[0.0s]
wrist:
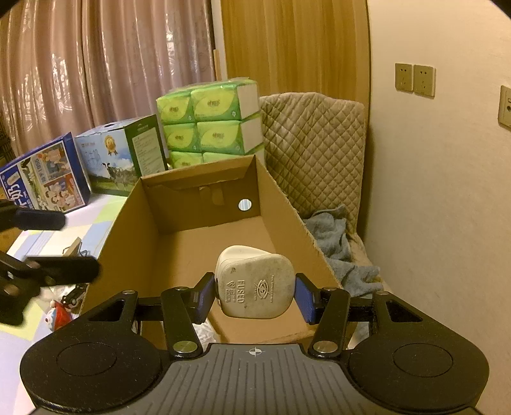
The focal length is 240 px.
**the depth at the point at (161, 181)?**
38.6 cm

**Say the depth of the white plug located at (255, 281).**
11.8 cm

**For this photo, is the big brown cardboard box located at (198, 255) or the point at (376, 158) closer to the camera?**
the big brown cardboard box located at (198, 255)

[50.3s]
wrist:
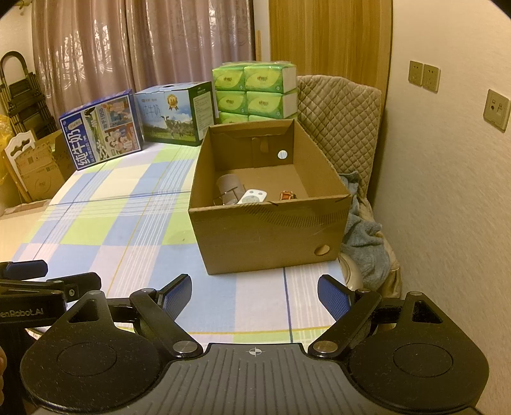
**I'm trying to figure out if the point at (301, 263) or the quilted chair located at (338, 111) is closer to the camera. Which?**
the point at (301, 263)

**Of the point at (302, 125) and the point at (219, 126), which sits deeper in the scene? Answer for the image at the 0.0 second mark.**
the point at (302, 125)

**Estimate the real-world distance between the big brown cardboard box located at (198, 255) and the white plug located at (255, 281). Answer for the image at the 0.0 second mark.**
29.2 cm

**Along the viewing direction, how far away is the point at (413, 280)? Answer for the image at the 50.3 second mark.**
76.3 cm

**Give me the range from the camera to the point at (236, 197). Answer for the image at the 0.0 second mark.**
43.5 cm

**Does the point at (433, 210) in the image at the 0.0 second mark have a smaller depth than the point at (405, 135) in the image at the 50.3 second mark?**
yes

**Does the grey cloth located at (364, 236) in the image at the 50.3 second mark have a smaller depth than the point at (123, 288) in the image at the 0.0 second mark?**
no

